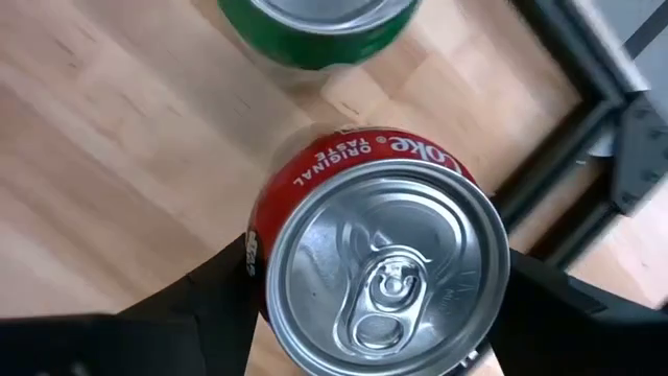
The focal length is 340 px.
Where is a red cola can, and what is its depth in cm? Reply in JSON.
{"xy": [377, 179], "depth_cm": 7.2}
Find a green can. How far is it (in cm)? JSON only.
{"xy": [312, 21], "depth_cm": 8.5}
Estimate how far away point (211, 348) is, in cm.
6.6
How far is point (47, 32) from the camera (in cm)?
17.9
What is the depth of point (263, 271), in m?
0.076
